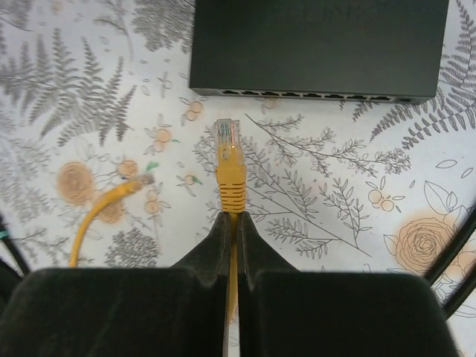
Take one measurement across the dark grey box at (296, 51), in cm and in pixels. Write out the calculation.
True size: about 15.6 cm
Opposite edges: (193, 51), (440, 51)
Apparent size = 440 - 193 = 247 px
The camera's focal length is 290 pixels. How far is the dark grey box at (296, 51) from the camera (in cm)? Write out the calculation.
Depth = focal length * true size / apparent size = 290 * 15.6 / 247 = 18.3 cm
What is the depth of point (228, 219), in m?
0.129
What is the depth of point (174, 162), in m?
0.240
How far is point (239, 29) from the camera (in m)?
0.197
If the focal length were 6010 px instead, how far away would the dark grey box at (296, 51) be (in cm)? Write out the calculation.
Depth = focal length * true size / apparent size = 6010 * 15.6 / 247 = 379.6 cm
